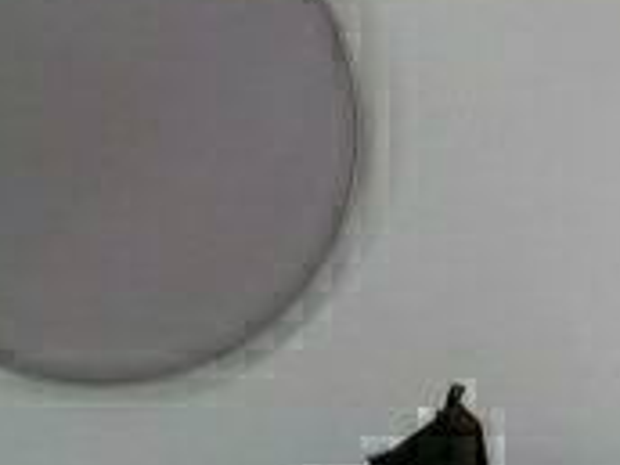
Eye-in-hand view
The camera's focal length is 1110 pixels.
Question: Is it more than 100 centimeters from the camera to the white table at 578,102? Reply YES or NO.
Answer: NO

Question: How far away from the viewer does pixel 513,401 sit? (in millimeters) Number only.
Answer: 511

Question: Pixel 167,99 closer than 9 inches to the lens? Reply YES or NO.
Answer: NO

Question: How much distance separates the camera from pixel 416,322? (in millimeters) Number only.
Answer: 516

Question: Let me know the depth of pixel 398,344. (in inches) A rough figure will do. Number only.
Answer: 20

